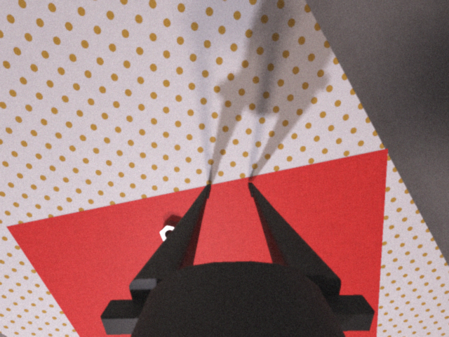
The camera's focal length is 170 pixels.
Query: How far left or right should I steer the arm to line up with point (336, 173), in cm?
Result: Right 11 cm.
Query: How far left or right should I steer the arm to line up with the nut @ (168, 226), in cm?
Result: Left 6 cm.
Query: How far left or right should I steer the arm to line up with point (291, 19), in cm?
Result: Right 5 cm.
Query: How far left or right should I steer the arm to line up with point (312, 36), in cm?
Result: Right 7 cm.
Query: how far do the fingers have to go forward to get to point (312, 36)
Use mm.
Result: 6 mm.
